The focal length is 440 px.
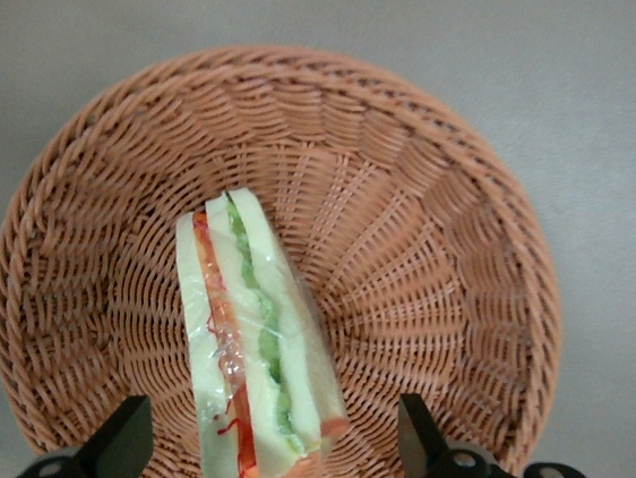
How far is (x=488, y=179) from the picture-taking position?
0.647 ft

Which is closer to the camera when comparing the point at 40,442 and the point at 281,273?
the point at 281,273

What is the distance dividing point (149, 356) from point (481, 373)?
19.9cm

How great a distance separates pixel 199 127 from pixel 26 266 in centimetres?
11.5

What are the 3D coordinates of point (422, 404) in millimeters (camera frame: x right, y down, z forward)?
(33, 52, 135)

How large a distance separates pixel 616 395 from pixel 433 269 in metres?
0.144

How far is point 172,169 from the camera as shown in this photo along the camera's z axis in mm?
250

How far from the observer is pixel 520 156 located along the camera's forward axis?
0.244 metres

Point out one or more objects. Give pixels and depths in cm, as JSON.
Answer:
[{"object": "sandwich", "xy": [254, 364], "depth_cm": 18.3}, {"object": "basket", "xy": [439, 240], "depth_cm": 24.7}]

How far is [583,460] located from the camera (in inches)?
10.64

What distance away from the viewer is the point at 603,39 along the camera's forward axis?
230mm

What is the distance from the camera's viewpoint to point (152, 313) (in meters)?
0.269

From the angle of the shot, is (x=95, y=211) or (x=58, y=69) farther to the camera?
(x=58, y=69)

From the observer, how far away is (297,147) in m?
0.245

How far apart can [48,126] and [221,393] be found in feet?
0.655

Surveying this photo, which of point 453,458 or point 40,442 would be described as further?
point 40,442

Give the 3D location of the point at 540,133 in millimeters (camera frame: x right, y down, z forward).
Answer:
(123, -58, 241)

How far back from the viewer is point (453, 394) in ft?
0.829
